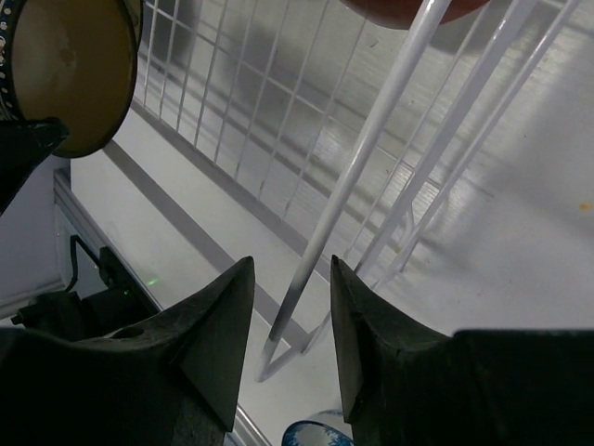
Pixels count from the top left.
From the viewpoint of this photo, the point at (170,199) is 243 mm away.
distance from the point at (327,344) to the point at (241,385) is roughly 171 mm
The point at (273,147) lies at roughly 302 mm from the camera.
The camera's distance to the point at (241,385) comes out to 434 mm.
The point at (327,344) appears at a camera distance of 322 mm.
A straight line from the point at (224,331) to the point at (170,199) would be 169 mm long.
